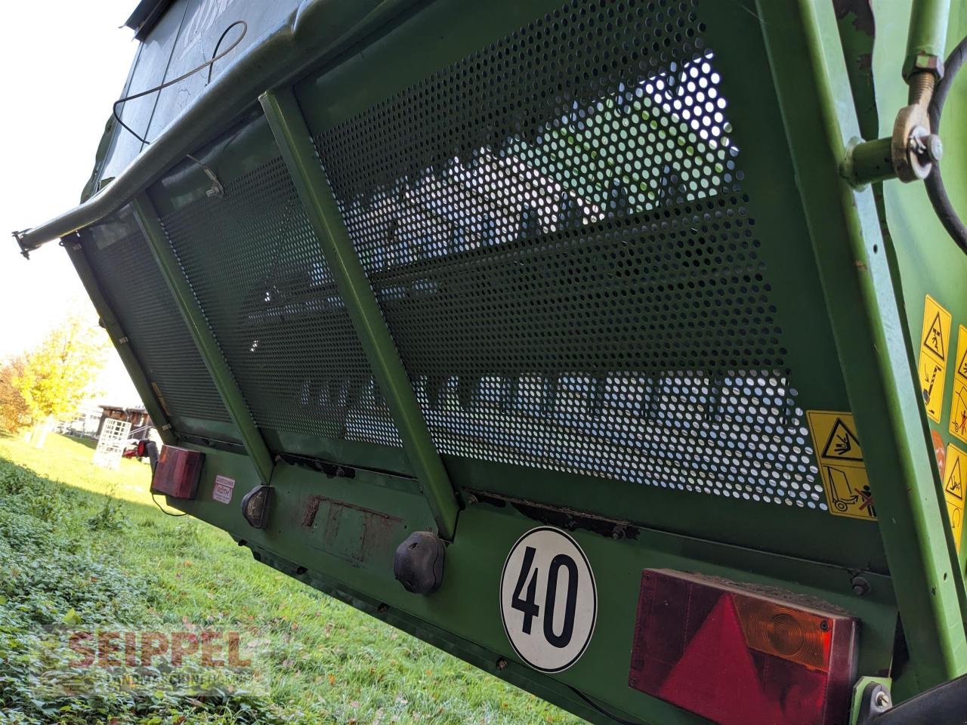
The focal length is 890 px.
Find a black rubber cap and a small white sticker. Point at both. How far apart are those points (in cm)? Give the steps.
Black rubber cap: pixel (420, 563), depth ≈ 138.5 cm
Small white sticker: pixel (548, 600), depth ≈ 128.2 cm
Gap across the image ≈ 19.4 cm
Depth gap = 138.5 - 128.2 = 10.3 cm
Distance = √(gap across the image² + depth gap²) = √(19.4² + 10.3²) = 22.0 cm
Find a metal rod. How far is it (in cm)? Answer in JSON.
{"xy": [359, 302], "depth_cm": 142.1}
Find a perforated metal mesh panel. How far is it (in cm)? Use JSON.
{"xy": [278, 310], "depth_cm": 168.7}
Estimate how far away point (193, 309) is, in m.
1.88
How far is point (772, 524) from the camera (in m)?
1.10
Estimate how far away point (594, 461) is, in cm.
124.7
